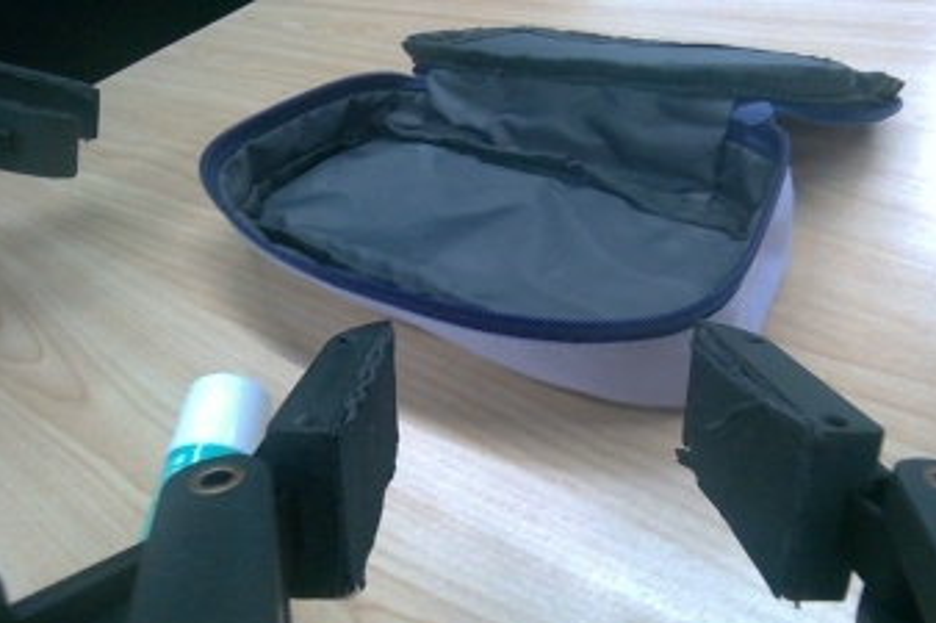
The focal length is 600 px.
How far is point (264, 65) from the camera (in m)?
0.42
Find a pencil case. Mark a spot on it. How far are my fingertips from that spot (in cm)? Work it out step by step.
Where the fingertips would meet: at (539, 366), depth ≈ 11.2 cm
Pencil case: at (527, 192), depth ≈ 25.0 cm
Ahead = object depth - fingertip depth = 25.0 - 11.2 = 13.8 cm
Right of the fingertips ≈ 0.6 cm
Down from the fingertips ≈ -6.4 cm
Total distance = sqrt(ahead^2 + right^2 + down^2) = sqrt(13.8^2 + 0.6^2 + (-6.4)^2) = 15.2 cm
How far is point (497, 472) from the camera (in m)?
0.17
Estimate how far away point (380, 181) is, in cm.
27.2
